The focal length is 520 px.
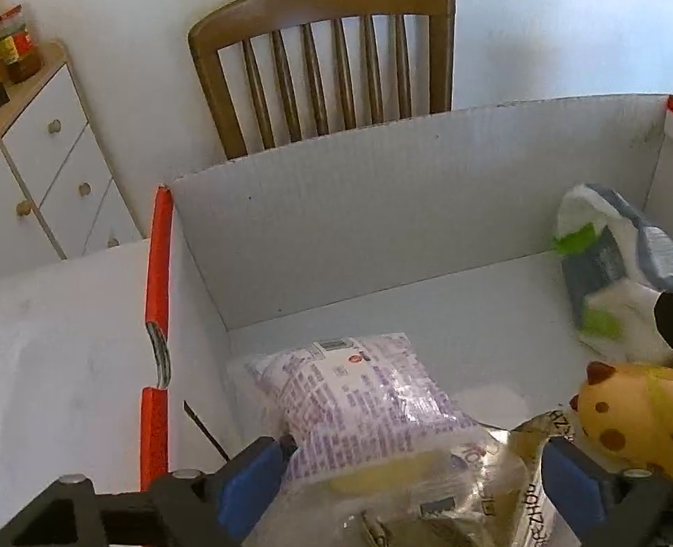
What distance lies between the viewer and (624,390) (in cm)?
18.9

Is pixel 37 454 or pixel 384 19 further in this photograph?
pixel 384 19

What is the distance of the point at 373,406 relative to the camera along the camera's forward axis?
164 mm

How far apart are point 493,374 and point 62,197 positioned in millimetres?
779

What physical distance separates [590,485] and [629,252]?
0.156 metres

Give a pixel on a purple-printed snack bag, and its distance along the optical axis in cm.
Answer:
(359, 397), 16.7 cm

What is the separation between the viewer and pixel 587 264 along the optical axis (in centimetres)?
24.3

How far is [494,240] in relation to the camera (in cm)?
29.1

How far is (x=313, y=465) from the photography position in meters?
0.155

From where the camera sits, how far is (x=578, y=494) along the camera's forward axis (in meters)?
0.098

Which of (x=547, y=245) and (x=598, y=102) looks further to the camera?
(x=547, y=245)

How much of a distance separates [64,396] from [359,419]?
0.226m

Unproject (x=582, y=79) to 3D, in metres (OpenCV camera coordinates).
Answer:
(0.504, -0.425, 0.961)

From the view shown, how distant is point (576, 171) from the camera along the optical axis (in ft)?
0.868

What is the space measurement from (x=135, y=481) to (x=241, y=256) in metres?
0.132

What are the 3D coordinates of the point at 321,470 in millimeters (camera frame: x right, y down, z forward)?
(-6, 61, 154)

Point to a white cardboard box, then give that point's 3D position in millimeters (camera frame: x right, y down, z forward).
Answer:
[391, 192], at (27, -41, 258)

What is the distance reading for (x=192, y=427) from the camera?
0.579 ft

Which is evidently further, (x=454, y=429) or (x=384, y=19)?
(x=384, y=19)
